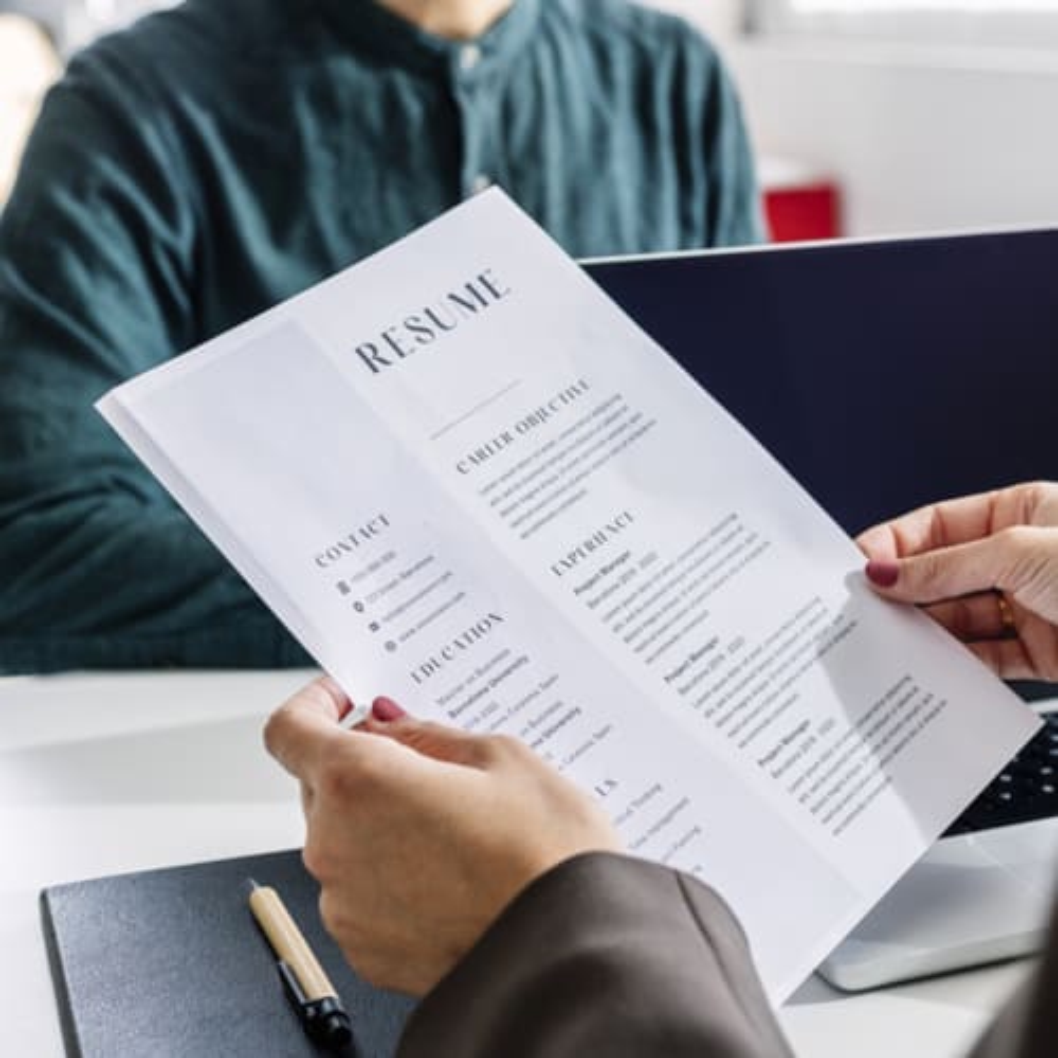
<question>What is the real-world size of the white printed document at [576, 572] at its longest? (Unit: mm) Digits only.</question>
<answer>285</answer>
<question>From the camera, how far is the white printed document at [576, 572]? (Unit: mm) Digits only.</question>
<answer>890</answer>
